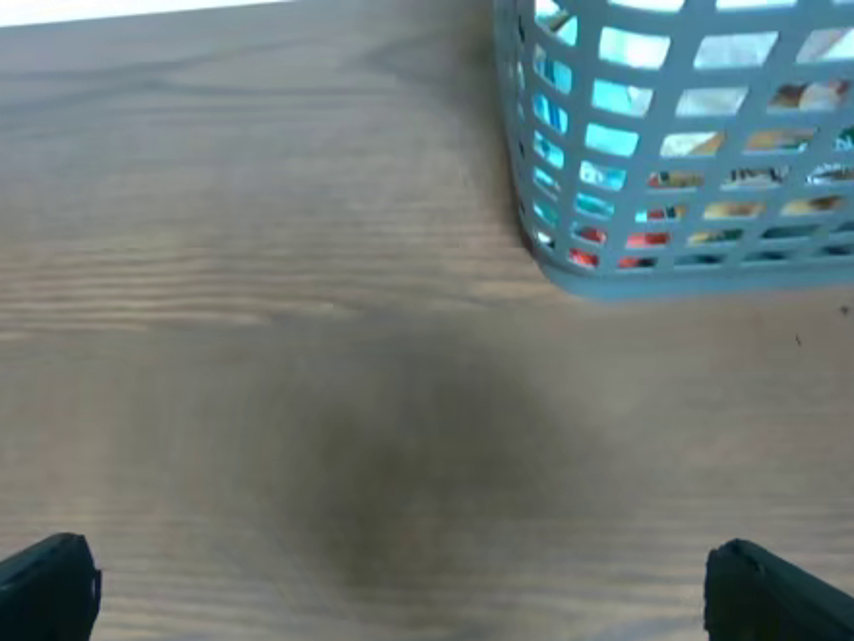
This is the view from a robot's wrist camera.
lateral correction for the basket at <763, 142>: Right.
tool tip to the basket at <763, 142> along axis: 20.7 cm.
